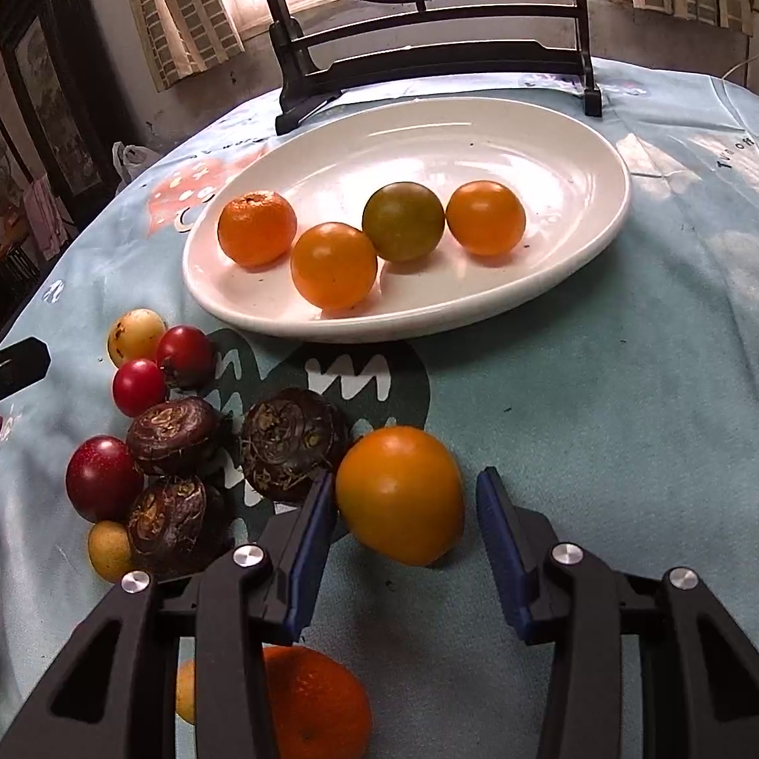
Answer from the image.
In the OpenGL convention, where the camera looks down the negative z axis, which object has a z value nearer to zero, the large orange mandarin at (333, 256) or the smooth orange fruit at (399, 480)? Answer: the smooth orange fruit
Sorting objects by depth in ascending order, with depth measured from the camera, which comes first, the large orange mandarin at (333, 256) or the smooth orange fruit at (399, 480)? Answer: the smooth orange fruit
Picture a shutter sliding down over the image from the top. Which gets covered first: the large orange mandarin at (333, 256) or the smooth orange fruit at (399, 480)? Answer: the large orange mandarin
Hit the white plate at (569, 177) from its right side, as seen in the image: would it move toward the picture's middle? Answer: yes
